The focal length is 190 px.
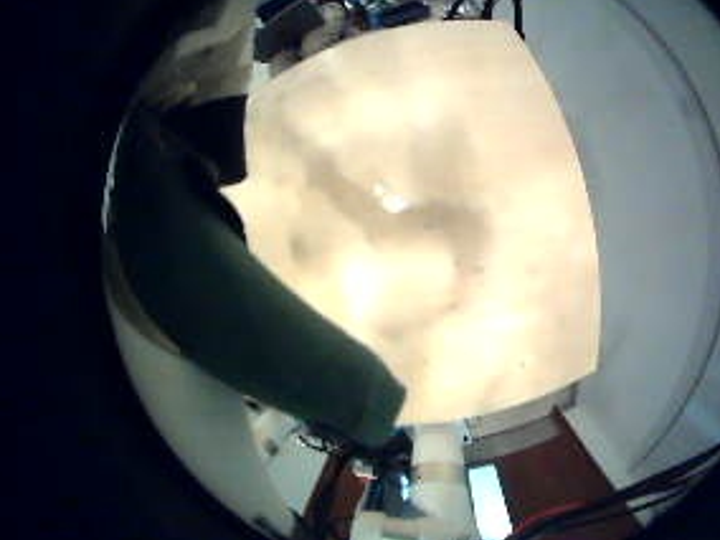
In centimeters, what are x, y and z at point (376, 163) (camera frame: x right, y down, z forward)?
(1.5, -15.5, 26.0)

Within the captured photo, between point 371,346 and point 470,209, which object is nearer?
point 470,209

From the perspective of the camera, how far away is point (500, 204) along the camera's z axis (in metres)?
0.196

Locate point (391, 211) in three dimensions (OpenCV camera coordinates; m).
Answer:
(0.041, -0.082, 0.261)

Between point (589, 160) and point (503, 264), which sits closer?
point (503, 264)

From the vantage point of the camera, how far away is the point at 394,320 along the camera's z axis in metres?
0.286

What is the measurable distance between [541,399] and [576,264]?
1.434m

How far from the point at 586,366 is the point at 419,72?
2.085 ft

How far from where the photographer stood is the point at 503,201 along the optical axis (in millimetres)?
194

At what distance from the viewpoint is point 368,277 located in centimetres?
29.0

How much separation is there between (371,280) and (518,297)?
0.219m

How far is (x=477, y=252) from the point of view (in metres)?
0.221

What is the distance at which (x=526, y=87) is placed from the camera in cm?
13.4

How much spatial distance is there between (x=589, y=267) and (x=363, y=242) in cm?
36.6

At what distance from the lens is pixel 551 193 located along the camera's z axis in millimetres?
159

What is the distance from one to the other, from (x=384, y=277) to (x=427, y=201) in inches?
4.93

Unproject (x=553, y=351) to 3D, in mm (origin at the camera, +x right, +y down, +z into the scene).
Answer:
(292, 157, 193)

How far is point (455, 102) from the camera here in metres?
0.195

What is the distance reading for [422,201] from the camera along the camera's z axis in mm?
241

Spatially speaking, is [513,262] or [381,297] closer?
[513,262]

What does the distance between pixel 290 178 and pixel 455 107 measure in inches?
11.81
